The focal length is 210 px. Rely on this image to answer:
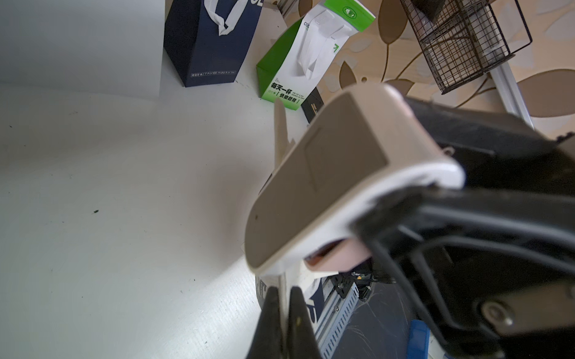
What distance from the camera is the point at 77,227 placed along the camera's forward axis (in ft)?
0.838

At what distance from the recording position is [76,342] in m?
0.230

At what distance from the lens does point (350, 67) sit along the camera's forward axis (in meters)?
0.698

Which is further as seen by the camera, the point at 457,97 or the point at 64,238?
the point at 457,97

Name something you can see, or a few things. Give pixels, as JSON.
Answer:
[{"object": "pink-and-white stapler", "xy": [326, 175]}]

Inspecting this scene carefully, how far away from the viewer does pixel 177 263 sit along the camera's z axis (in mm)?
313

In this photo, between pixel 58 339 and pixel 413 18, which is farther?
pixel 413 18

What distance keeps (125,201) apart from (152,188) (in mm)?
38

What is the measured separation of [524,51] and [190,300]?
813mm

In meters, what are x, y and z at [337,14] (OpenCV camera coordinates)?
(0.095, -0.296, 0.398)

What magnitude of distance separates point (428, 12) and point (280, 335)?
2.135 feet

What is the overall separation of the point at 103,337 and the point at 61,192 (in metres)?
0.175

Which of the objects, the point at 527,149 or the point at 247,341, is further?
the point at 247,341

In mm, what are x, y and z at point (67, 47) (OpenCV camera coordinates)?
(-271, -152, 251)

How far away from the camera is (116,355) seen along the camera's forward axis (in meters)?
0.247

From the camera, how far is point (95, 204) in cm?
27.2

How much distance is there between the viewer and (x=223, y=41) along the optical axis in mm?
366

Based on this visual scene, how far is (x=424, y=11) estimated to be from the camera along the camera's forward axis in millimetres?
475
